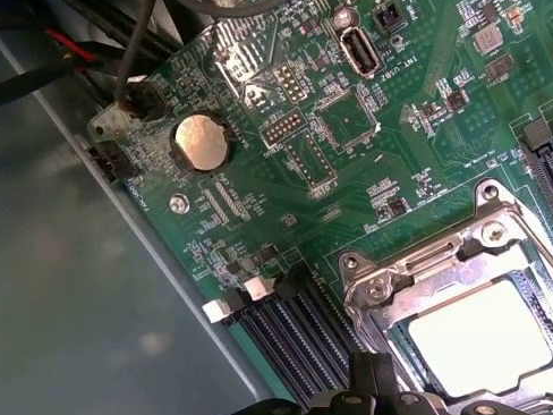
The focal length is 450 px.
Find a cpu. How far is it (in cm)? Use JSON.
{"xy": [482, 348], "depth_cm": 16.4}
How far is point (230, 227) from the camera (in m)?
0.174
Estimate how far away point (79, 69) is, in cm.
14.1
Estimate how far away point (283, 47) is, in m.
0.148
